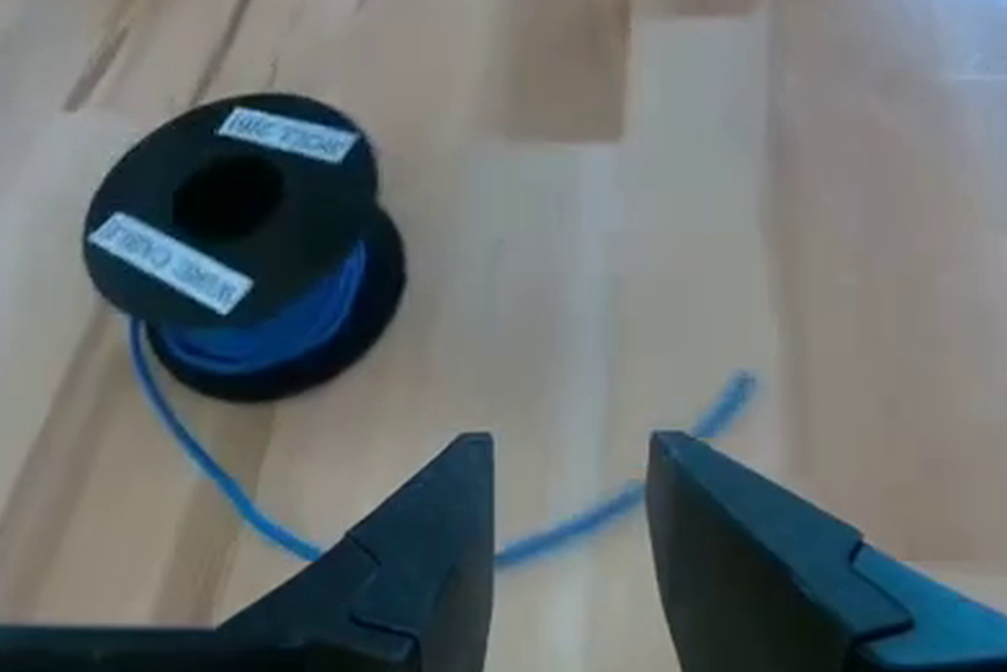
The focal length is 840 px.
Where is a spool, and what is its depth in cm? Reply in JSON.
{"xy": [243, 238], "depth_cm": 18.1}
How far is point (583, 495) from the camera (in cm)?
17.8
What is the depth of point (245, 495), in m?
0.19
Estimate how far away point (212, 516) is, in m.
0.19
